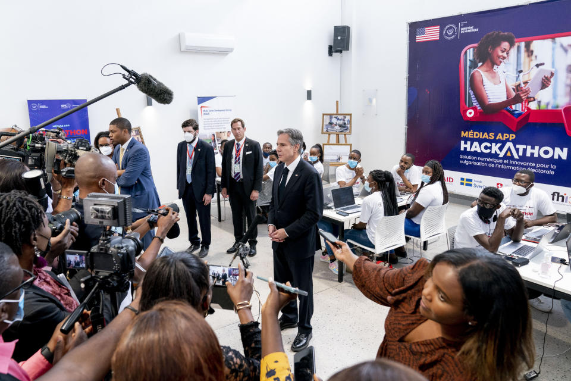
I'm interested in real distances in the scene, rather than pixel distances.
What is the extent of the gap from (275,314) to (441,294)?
1.74 ft

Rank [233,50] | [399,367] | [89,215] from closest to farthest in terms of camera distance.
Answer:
[399,367]
[89,215]
[233,50]

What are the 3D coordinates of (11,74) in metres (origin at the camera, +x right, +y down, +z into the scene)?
(-4.00, -1.70, 5.91)

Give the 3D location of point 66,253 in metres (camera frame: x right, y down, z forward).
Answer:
(-0.91, 0.26, 1.69)

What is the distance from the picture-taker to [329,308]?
3934 millimetres

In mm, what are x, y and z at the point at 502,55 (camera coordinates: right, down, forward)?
(3719, -2311, 6945)

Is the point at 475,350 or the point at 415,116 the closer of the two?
the point at 475,350

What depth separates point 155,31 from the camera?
7.12m

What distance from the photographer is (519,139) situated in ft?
22.7

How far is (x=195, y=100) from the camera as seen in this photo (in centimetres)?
778

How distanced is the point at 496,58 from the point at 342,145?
11.0ft

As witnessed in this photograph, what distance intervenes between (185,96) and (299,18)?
328 cm

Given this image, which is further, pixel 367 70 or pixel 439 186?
pixel 367 70

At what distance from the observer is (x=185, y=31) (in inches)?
293

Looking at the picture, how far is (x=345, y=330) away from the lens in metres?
3.54

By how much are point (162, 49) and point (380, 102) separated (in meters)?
4.84

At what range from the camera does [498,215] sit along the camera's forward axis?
366 cm

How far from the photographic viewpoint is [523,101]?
6766 millimetres

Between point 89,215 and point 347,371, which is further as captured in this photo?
point 89,215

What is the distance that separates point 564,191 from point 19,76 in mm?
8531

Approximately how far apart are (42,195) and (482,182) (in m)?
7.18

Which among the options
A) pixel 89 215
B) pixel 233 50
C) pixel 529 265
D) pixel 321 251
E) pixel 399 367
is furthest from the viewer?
pixel 233 50

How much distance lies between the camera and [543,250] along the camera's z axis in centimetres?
354
